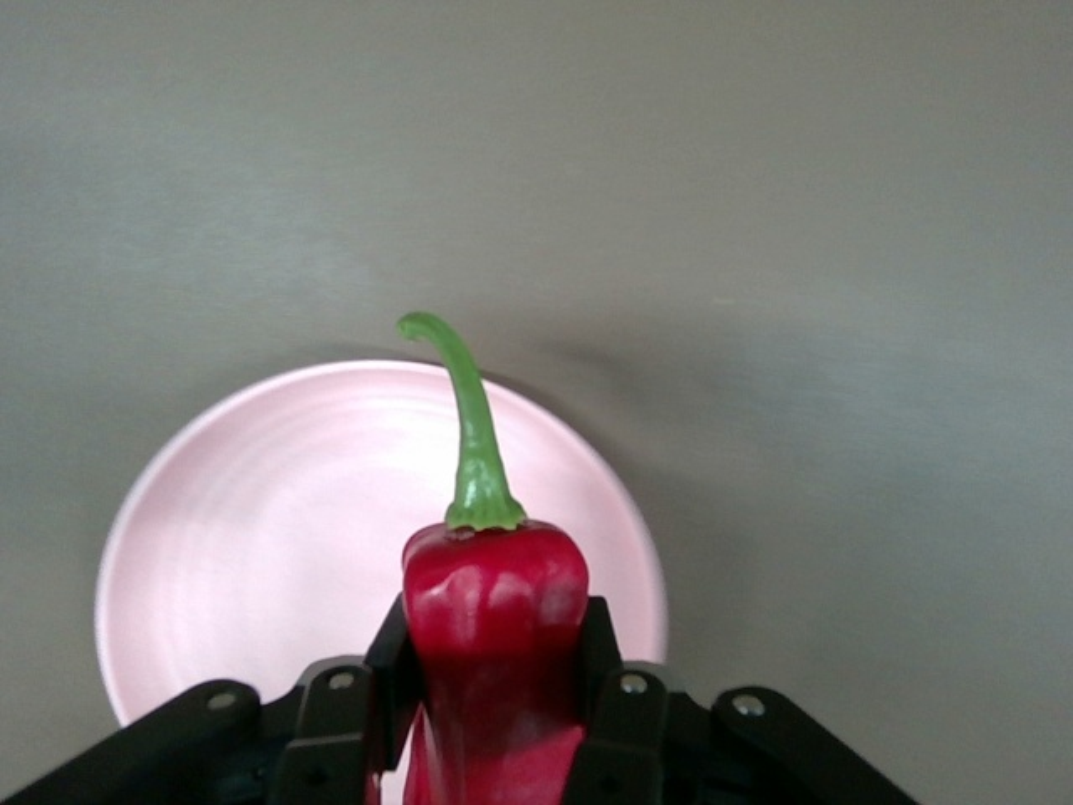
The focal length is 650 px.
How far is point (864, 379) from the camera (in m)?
0.256
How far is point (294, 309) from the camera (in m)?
0.236
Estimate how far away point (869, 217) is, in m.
0.246
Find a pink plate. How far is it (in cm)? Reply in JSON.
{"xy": [259, 535], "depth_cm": 24.1}
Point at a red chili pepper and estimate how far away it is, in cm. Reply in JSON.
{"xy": [493, 577], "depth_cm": 12.8}
